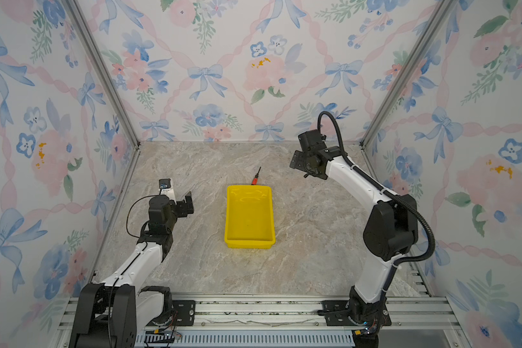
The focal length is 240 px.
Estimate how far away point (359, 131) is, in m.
1.22
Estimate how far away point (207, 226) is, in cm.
94.4
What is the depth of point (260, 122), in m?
1.17
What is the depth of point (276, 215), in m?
0.97
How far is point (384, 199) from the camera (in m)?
0.51
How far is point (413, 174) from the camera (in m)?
0.93
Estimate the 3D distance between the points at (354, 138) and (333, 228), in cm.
55.1
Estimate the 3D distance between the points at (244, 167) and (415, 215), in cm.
74.1
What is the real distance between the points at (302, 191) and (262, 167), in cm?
21.1
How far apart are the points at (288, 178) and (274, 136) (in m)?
0.26
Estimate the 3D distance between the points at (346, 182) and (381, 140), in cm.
68.8
